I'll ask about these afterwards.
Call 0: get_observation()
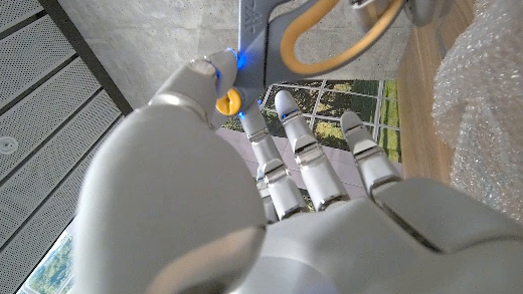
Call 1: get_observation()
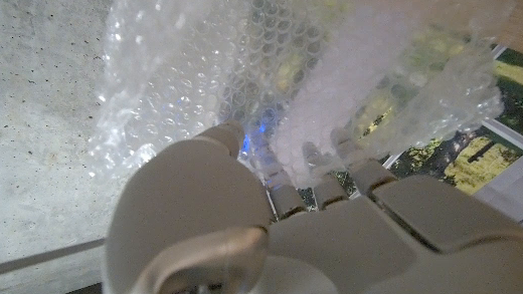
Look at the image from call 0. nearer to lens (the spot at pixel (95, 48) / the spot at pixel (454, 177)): the spot at pixel (454, 177)
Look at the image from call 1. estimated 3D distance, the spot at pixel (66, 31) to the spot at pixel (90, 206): 62.4 centimetres
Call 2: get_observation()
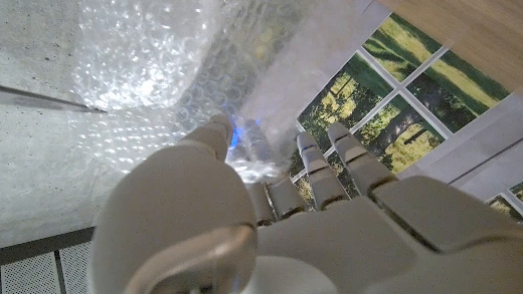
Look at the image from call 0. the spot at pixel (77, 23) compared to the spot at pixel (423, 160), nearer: the spot at pixel (423, 160)
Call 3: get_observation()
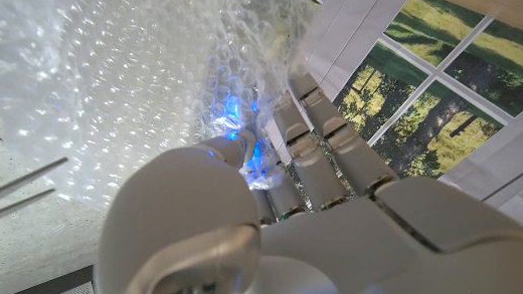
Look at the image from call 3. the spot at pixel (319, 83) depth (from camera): 52.0 centimetres
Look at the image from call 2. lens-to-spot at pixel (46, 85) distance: 66.7 centimetres
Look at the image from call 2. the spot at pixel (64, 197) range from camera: 100.9 centimetres
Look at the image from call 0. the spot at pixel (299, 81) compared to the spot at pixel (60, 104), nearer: the spot at pixel (299, 81)
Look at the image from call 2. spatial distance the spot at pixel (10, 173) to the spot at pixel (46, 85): 40.0 centimetres
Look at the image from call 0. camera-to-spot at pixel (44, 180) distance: 111.5 centimetres
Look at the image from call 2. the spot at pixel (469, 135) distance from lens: 37.8 centimetres
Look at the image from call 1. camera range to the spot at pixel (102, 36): 59.3 centimetres
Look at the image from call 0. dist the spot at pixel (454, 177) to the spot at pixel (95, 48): 162.7 centimetres
